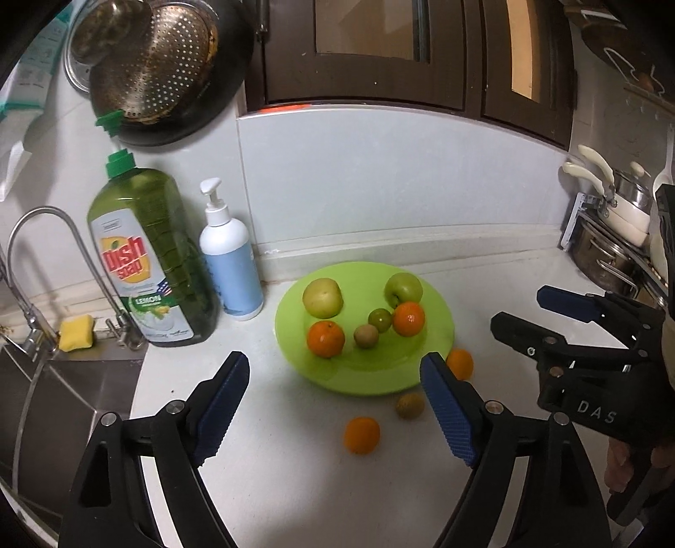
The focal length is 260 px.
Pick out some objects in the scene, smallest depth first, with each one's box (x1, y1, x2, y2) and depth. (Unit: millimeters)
green dish soap bottle: [87, 111, 218, 347], 187 mm
orange fruit: [343, 417, 380, 455], 193 mm
brown round fruit: [395, 392, 425, 420], 218 mm
orange fruit: [446, 348, 474, 381], 245 mm
blue white pump bottle: [200, 178, 263, 321], 262 mm
orange fruit: [306, 320, 346, 358], 266 mm
green plate: [275, 262, 454, 395], 268 mm
brown round fruit: [354, 324, 379, 349], 282 mm
orange fruit: [392, 302, 425, 337], 284 mm
small green lime: [368, 308, 392, 334], 298 mm
green apple: [302, 278, 343, 319], 305 mm
green apple: [384, 272, 423, 309], 313 mm

